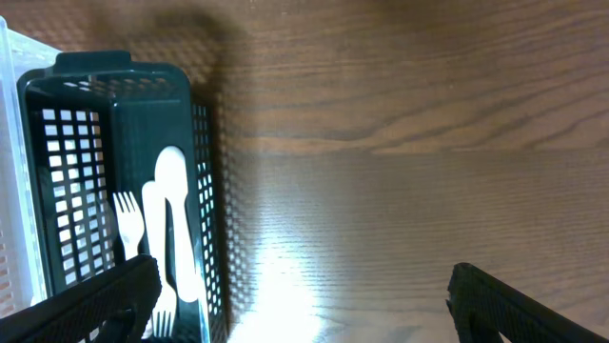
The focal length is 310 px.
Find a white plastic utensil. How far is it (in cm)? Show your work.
Pixel: (169, 170)
Edges: (167, 147), (185, 301)
Size in pixels = √((185 − 167)² + (301 − 147)²) = 155 px
True size ≈ 15.8 cm
Depth = focal length × true size / size in pixels = 310 × 15.8 / 155 = 31.6 cm
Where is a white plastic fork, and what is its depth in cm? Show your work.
Pixel: (129, 218)
Edges: (119, 227), (143, 222)
Size in pixels = √((143 − 119)² + (227 − 222)²) = 25 px
True size ≈ 2.4 cm
Depth = focal length × true size / size in pixels = 310 × 2.4 / 25 = 29.8 cm
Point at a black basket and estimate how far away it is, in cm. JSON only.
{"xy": [108, 108], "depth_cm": 29.6}
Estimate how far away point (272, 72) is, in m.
0.294
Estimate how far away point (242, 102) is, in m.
0.299
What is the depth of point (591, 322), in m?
0.308
